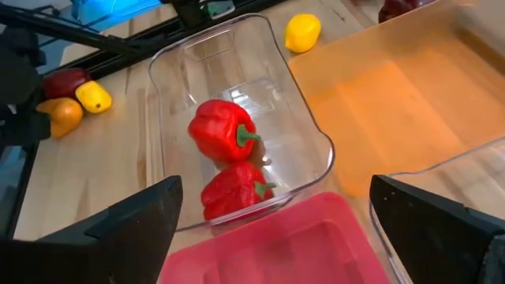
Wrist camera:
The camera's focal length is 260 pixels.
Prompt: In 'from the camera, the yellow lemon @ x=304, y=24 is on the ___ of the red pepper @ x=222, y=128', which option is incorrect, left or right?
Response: left

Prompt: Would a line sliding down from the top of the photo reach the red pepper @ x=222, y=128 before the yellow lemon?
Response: no

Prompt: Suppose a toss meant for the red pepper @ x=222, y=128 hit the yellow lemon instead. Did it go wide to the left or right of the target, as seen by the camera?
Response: right

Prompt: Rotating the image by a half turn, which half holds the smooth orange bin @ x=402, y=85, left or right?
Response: left

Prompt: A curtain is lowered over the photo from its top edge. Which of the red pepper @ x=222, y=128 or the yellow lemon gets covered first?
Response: the yellow lemon

